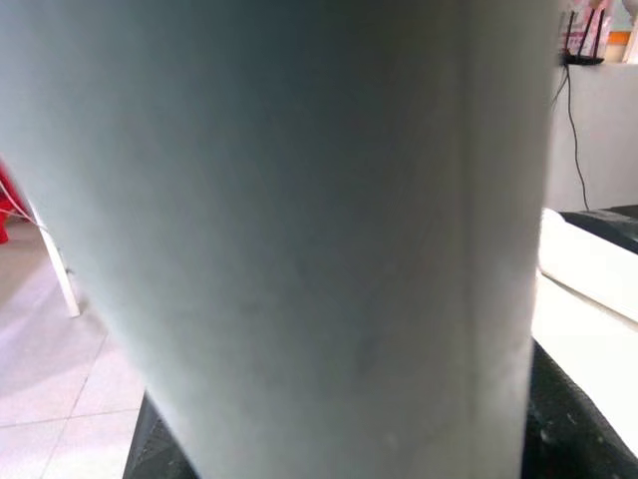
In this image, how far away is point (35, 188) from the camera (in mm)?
49

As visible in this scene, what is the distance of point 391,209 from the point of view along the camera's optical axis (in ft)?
0.149

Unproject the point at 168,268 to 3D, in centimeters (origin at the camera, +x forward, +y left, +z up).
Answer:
(5.0, 1.9, -0.4)

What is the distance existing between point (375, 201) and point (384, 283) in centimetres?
1.1

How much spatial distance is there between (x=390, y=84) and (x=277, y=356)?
0.117ft

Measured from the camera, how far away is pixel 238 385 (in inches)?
2.22

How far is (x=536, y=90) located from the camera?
4.8 cm

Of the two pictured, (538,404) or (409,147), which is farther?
(538,404)

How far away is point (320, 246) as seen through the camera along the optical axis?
0.153 feet

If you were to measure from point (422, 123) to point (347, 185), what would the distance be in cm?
1.0

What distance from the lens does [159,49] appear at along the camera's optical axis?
3.9 cm

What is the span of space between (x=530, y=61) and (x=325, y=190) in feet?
0.089

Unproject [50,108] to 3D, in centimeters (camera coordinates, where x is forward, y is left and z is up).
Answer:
(4.3, 2.9, 1.4)

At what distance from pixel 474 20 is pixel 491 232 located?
2.4 centimetres

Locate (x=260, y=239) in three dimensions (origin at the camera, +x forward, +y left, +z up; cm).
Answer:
(4.7, 0.7, -0.1)

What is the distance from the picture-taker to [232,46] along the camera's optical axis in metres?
0.039

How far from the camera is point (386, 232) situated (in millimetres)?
46

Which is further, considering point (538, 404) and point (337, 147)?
point (538, 404)

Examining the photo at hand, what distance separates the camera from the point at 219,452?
6.3 cm
